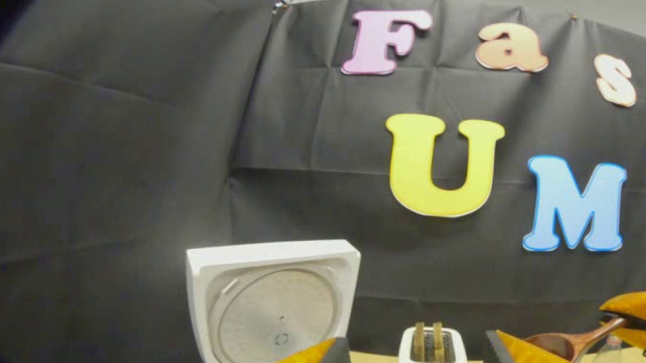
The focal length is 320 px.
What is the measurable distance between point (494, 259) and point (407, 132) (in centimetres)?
50.5

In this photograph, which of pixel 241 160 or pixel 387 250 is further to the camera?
pixel 241 160

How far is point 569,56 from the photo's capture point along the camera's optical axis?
73.5cm

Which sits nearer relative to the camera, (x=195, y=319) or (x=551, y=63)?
(x=195, y=319)

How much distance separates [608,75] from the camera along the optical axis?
2.186 feet

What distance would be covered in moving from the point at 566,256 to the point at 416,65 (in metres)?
0.846

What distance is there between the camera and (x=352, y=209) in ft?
2.976

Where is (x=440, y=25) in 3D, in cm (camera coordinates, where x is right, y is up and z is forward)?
(37.5, 65.7, 93.2)

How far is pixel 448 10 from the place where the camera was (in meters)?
0.935

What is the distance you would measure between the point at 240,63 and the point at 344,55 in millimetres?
380

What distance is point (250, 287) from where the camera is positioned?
35.1cm

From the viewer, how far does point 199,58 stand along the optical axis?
86.9 centimetres

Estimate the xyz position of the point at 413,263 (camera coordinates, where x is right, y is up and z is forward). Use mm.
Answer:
(250, -268, 822)

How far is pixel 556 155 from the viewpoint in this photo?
2.395ft

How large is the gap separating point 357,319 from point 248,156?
2.290 feet

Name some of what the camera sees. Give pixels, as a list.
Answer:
- wooden spoon (569, 342)

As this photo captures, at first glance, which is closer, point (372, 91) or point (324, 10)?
point (372, 91)

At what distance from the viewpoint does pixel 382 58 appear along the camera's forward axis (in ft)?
3.195
